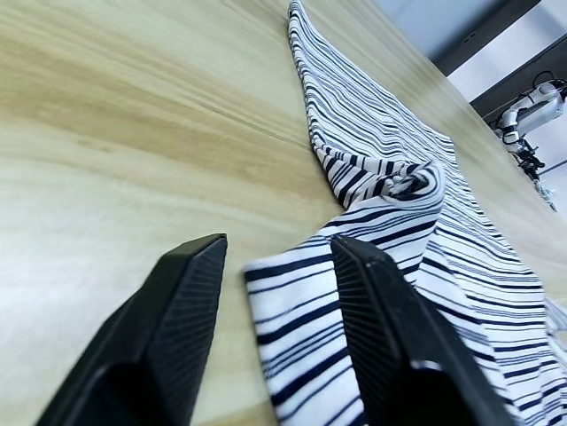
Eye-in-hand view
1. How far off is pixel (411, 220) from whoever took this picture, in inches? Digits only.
6.4
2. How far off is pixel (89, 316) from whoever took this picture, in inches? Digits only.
3.2
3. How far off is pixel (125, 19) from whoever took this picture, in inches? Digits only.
5.7
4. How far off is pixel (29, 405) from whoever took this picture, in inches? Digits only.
2.6
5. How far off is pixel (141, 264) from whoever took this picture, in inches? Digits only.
3.8
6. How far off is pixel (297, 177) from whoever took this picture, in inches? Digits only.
6.5
